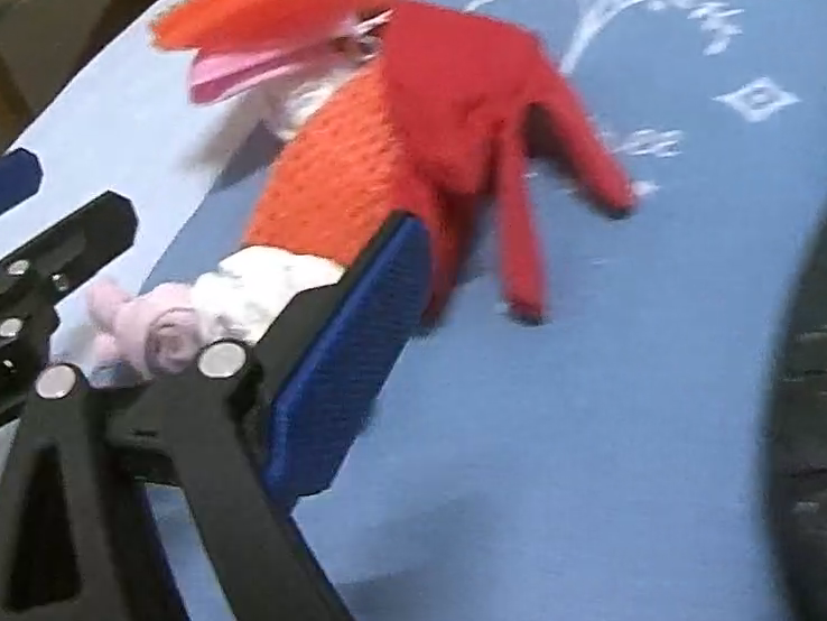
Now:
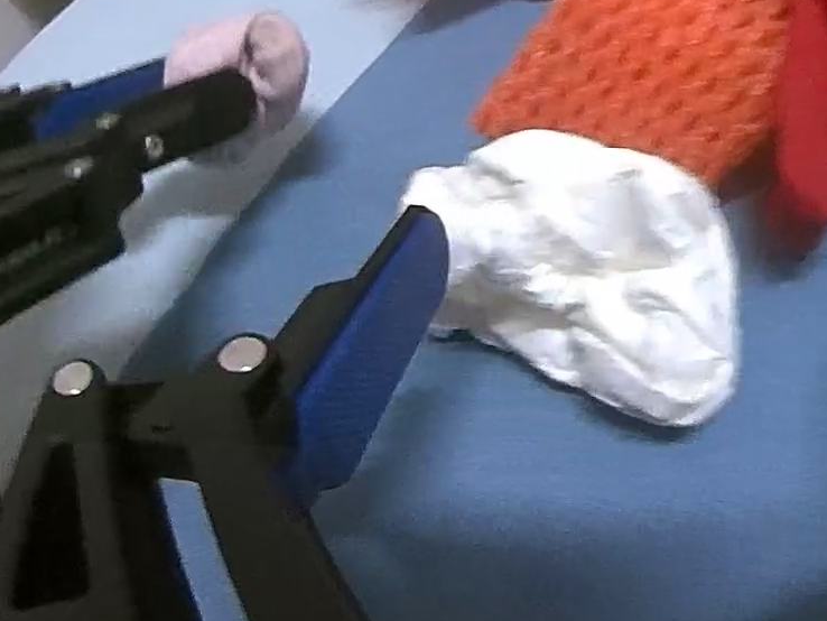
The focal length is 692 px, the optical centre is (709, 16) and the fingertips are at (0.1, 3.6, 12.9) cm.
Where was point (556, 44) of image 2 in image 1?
[276, 193]
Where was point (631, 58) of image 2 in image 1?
[314, 198]
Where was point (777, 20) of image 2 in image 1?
[393, 165]
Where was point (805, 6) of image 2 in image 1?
[401, 155]
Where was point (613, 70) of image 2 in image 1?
[305, 206]
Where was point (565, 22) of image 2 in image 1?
[280, 178]
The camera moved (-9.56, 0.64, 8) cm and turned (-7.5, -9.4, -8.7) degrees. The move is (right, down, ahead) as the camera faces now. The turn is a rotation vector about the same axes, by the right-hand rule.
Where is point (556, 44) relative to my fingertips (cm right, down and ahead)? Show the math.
Same point in image 1: (276, 193)
Lens distortion: too large to triangulate
Depth ~ 17.7 cm
Right of the camera = (x - centre x) * depth / focal length = (556 - 709) * 17.7 / 692 = -3.9 cm
Down from the camera = (y - centre y) * depth / focal length = (44 - 16) * 17.7 / 692 = 0.7 cm
Offset = (right, down, depth) - fingertips = (-3.9, 0.7, 17.7) - (0.1, 3.6, 12.9) = (-4.0, -2.9, 4.8) cm
Would closing now pinch that exact spot? no
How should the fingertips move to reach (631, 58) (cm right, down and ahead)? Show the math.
Same point in image 1: (314, 198)
Lens distortion: too large to triangulate
Depth ~ 16.9 cm
Right of the camera = (x - centre x) * depth / focal length = (631 - 709) * 16.9 / 692 = -1.9 cm
Down from the camera = (y - centre y) * depth / focal length = (58 - 16) * 16.9 / 692 = 1.0 cm
Offset = (right, down, depth) - fingertips = (-1.9, 1.0, 16.9) - (0.1, 3.6, 12.9) = (-2.0, -2.6, 4.0) cm
Would closing now pinch that exact spot? no
